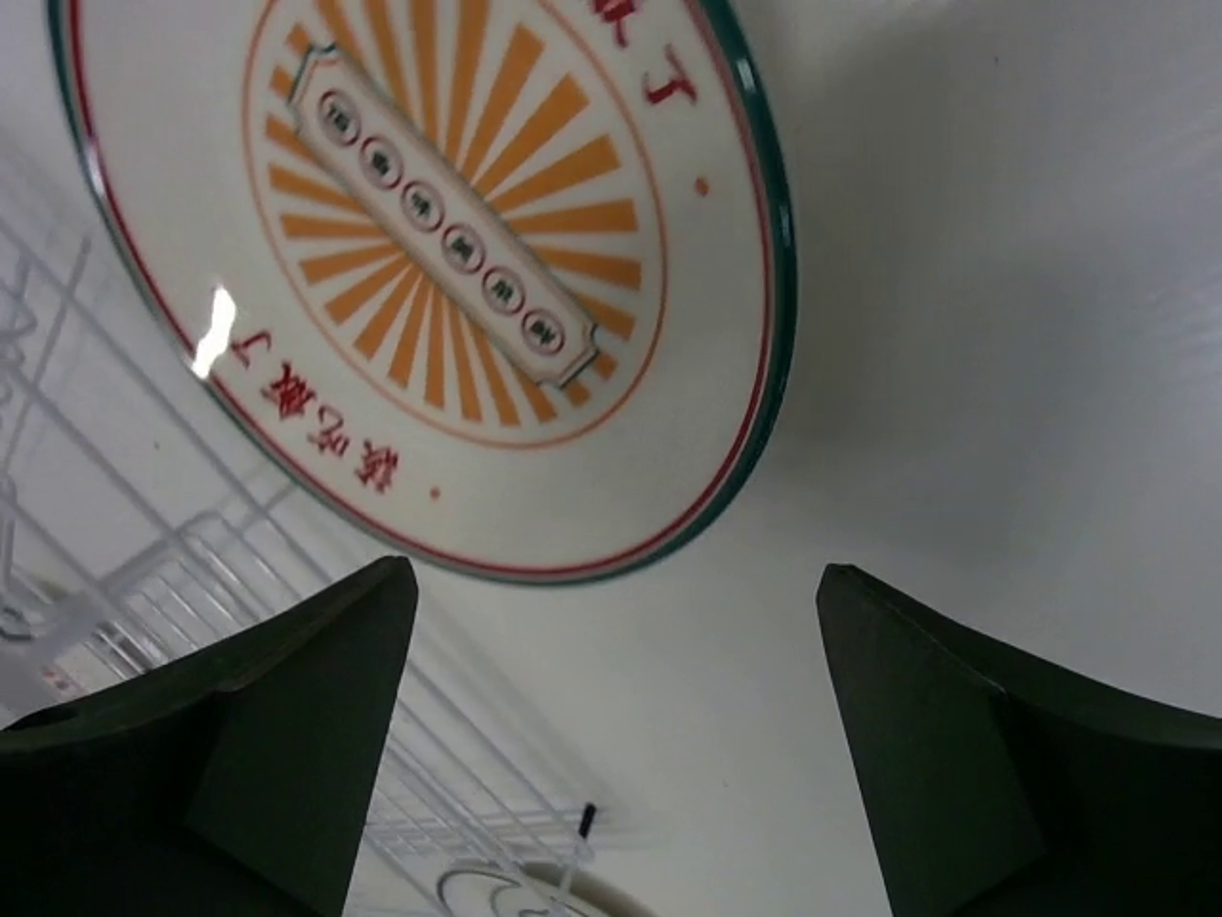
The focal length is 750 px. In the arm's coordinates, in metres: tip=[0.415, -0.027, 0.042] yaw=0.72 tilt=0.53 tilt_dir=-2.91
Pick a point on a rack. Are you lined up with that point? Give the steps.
Rack: at (111, 438)
Spot straight below the gripper: (712, 441)
Offset right in the image ≈ -0.285 m
Offset up in the image ≈ -0.081 m
Image right, in the arm's axes = (cos(yaw), sin(yaw)) = (cos(0.72), sin(0.72)) = (0.752, 0.659)
Image up, in the arm's axes = (-sin(yaw), cos(yaw)) = (-0.659, 0.752)
Move = offset right × image right + offset up × image up = -0.285 × (0.752, 0.659) + (-0.081) × (-0.659, 0.752) = (-0.161, -0.249) m
Goal = tip + move = (0.415, -0.027) + (-0.161, -0.249) = (0.254, -0.276) m
Length of the move = √((-0.161)² + (-0.249)²) = 0.297 m
Lined up (within 0.02 m)? 0.297 ≥ 0.02, so no
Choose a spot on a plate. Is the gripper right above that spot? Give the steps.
Plate: at (464, 247)
Spot straight below the gripper: (712, 441)
Offset right in the image ≈ -0.069 m
Offset up in the image ≈ 0.039 m
Image right, in the arm's axes = (cos(yaw), sin(yaw)) = (cos(0.72), sin(0.72)) = (0.752, 0.659)
Image up, in the arm's axes = (-sin(yaw), cos(yaw)) = (-0.659, 0.752)
Move = offset right × image right + offset up × image up = -0.069 × (0.752, 0.659) + 0.039 × (-0.659, 0.752) = (-0.078, -0.016) m
Goal = tip + move = (0.415, -0.027) + (-0.078, -0.016) = (0.337, -0.043) m
Length of the move = √((-0.078)² + (-0.016)²) = 0.080 m
Lined up (within 0.02 m)? 0.080 ≥ 0.02, so no
